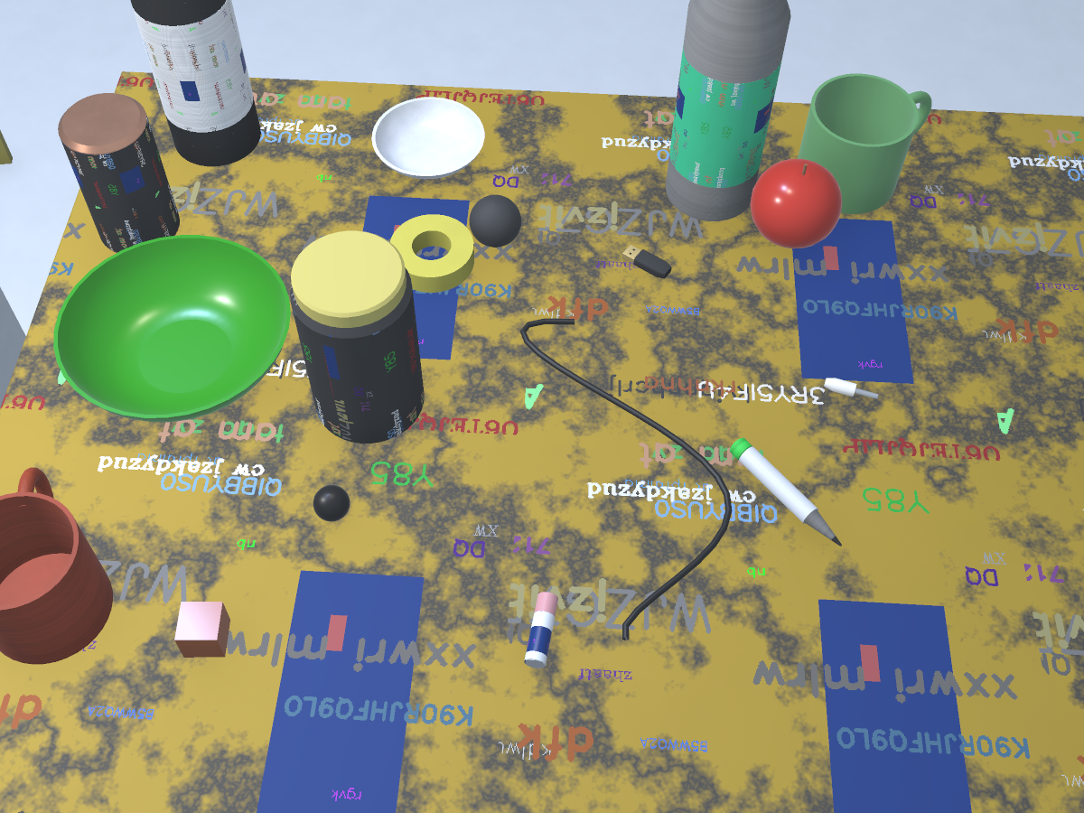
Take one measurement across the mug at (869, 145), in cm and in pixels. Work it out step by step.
True size: about 8.7 cm
Endpoints: (807, 118), (904, 161)
Apparent size = sqrt((904 - 807)^2 + (161 - 118)^2) = 106 px
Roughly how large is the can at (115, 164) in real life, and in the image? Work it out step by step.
True size: about 11.9 cm
Endpoints: (93, 95), (140, 242)
Apparent size = sqrt((140 - 93)^2 + (242 - 95)^2) = 154 px
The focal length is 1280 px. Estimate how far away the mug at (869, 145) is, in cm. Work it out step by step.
Depth = focal length * true size / apparent size = 1280 * 8.7 / 106 = 105.1 cm
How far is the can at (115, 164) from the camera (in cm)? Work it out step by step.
Depth = focal length * true size / apparent size = 1280 * 11.9 / 154 = 98.9 cm
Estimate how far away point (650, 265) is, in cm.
103.9
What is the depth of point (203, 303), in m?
1.014
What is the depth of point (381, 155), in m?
1.089
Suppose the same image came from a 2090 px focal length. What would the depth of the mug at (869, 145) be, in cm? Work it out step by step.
Depth = focal length * true size / apparent size = 2090 * 8.7 / 106 = 171.5 cm
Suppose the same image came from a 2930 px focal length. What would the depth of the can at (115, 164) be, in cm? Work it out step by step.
Depth = focal length * true size / apparent size = 2930 * 11.9 / 154 = 226.4 cm
